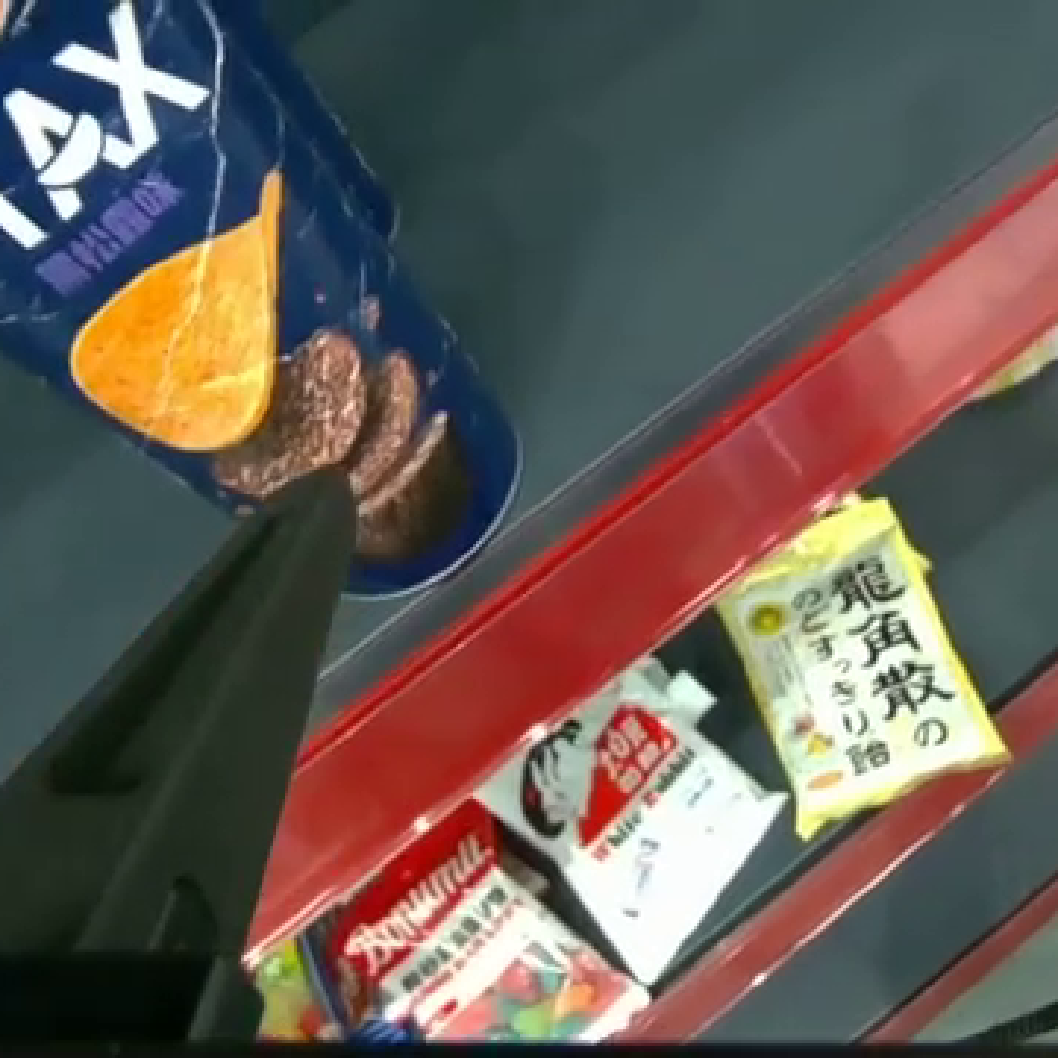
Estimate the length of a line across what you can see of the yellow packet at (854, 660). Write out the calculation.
Physical span ≈ 12.7 cm
Edge pixels: (755, 700), (944, 625)
Span in the image = √((944 − 755)² + (700 − 625)²) = 203 px
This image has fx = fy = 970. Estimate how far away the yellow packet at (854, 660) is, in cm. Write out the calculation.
Distance = focal length × physical span ÷ span in the image = 970 × 12.7 ÷ 203 = 60.7 cm
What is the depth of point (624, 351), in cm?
25.1
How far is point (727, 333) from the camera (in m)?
0.242
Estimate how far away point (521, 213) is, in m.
0.297
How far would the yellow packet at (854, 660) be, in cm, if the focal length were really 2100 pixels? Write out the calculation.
Distance = focal length × physical span ÷ span in the image = 2100 × 12.7 ÷ 203 = 131.4 cm
